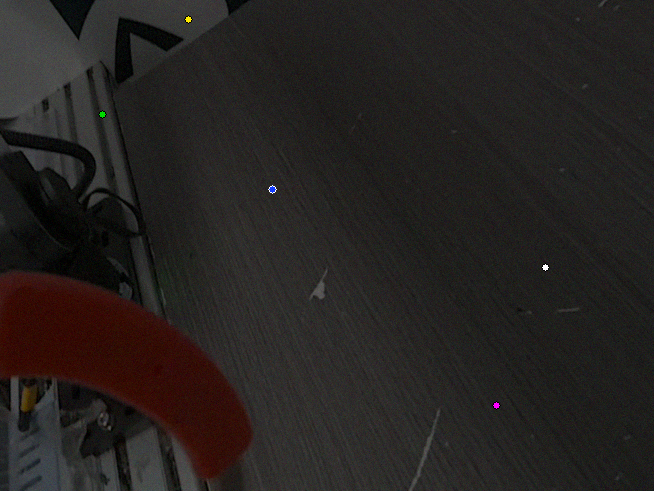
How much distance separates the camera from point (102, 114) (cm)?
60.9 cm.
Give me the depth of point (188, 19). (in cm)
68.0 cm.
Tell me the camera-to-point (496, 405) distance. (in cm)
34.5 cm.
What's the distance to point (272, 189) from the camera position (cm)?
47.3 cm.
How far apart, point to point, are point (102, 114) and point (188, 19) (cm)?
14.6 cm.
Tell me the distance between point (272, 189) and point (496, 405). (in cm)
20.2 cm.
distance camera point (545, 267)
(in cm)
37.5 cm.
